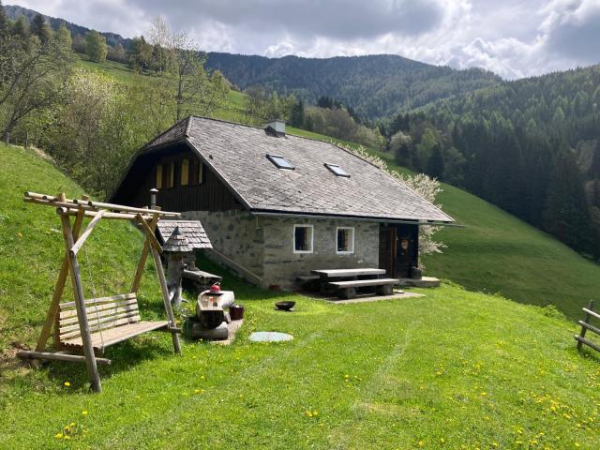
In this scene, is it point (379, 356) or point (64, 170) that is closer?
point (379, 356)

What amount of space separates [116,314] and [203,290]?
172 inches

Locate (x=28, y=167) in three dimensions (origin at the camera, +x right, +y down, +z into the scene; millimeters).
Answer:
(-9797, -2081, 16391)

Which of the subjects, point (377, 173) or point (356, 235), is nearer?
point (356, 235)

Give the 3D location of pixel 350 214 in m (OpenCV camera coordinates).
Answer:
(1.83, -0.39, 16.55)

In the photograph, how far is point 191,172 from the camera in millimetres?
18344

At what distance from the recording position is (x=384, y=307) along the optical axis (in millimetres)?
13539

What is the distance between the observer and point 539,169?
65562 millimetres

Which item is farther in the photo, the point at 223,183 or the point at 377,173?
the point at 377,173

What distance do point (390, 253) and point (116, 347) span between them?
1437 centimetres

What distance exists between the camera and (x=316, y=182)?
1819 cm

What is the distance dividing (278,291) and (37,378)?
955 cm

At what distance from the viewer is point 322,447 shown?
4.82 m

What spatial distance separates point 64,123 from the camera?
2900cm

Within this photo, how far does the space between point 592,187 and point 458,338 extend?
64.6 meters

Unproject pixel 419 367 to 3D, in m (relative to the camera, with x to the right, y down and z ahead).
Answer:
(2.01, 2.41, 7.65)

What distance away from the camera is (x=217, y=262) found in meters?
16.7

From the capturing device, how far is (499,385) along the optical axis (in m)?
7.28

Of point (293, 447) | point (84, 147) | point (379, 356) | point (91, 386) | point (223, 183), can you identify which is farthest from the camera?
point (84, 147)

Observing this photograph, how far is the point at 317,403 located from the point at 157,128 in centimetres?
2705

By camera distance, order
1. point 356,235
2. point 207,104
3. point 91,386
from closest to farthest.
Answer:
point 91,386 < point 356,235 < point 207,104

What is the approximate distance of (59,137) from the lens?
1140 inches

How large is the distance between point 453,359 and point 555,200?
191 ft
